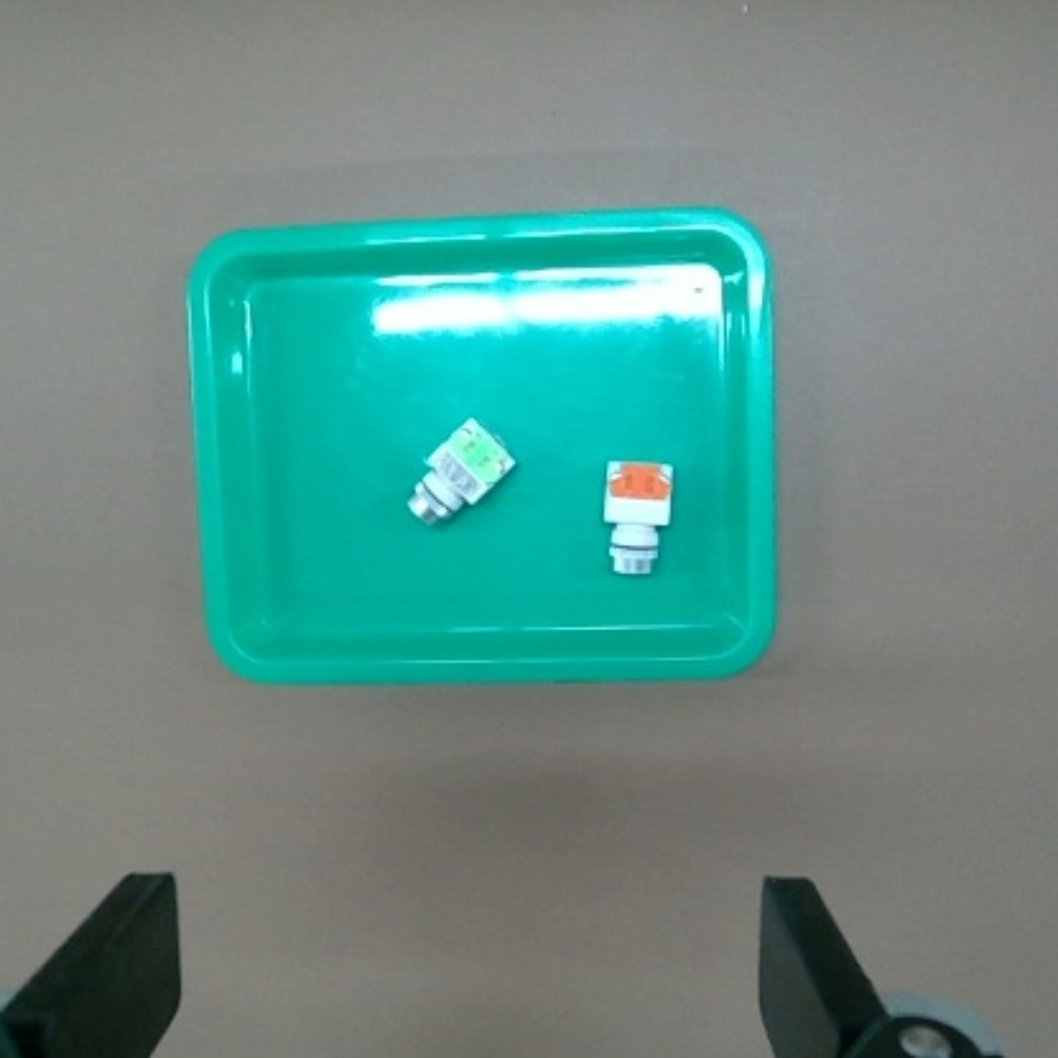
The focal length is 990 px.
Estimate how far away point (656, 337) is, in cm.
57.8
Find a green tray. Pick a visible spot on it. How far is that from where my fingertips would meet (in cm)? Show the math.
Where the fingertips would meet: pixel (473, 899), depth ≈ 16.4 cm
Green tray: pixel (597, 337), depth ≈ 58.0 cm
Forward = object depth - fingertip depth = 58.0 - 16.4 = 41.6 cm
Right of the fingertips ≈ 4.7 cm
Down from the fingertips ≈ -17.3 cm
Straight-line distance = sqrt(forward^2 + right^2 + down^2) = sqrt(41.6^2 + 4.7^2 + (-17.3)^2) = 45.3 cm
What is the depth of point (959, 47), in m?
0.549
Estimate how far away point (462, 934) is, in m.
0.622
